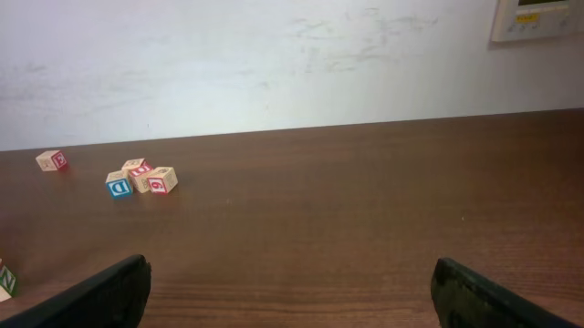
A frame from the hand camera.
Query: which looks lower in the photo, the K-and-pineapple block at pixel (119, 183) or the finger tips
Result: the finger tips
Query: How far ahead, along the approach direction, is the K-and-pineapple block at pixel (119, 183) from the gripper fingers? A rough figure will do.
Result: 13 inches
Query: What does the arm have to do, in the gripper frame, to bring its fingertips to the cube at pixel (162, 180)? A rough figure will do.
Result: 8 inches left, then 5 inches down, then 13 inches forward
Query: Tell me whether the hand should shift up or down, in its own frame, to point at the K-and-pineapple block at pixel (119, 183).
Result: down
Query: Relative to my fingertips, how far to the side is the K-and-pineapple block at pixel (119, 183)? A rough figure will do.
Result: 10 inches left
